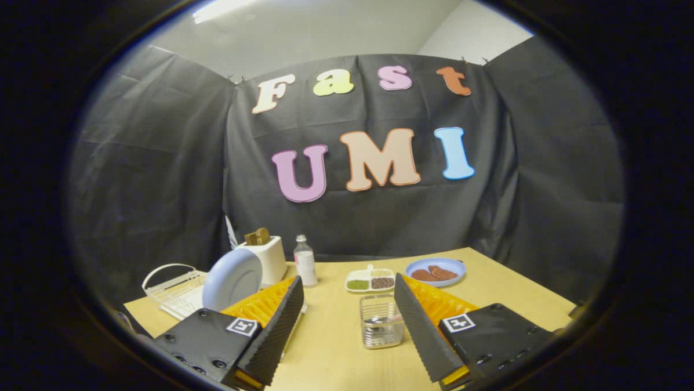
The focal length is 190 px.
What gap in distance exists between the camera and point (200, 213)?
0.798 meters

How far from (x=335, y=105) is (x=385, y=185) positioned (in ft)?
1.841

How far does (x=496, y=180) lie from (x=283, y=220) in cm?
113.7

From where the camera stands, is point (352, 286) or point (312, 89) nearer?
point (352, 286)

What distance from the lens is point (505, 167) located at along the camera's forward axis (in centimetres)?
70.7

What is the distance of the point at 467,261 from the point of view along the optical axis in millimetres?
576

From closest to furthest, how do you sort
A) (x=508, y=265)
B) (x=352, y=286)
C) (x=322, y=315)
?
(x=322, y=315) < (x=352, y=286) < (x=508, y=265)

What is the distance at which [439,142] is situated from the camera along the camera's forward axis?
32.53 inches

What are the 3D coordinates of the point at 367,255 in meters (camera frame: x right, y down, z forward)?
(0.104, 0.345, 0.906)

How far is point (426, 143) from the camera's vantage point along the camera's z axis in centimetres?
84.3

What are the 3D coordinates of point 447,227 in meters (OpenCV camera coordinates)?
(0.473, 0.170, 0.796)

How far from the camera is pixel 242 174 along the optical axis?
0.980 m

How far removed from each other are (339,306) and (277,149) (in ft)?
2.986

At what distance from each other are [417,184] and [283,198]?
0.688 m

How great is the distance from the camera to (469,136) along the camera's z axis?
784mm

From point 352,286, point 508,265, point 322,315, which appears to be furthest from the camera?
point 508,265

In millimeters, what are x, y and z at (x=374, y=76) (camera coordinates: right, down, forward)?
(153, -798, 889)

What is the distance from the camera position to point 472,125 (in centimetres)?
77.7

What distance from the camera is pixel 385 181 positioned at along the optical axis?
0.880 meters

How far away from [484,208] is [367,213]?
1.944 feet

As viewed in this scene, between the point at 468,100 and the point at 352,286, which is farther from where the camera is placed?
the point at 468,100

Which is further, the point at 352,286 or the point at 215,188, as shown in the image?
the point at 215,188

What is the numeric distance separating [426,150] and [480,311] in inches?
35.65
